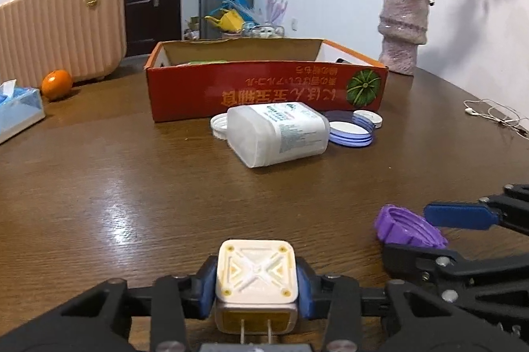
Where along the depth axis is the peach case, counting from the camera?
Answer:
Roughly 398 mm.
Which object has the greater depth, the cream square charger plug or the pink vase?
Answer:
The pink vase.
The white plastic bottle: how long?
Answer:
Roughly 96 mm.
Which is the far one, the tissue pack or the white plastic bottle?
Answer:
The tissue pack.
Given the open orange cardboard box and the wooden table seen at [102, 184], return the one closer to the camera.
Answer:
The wooden table.
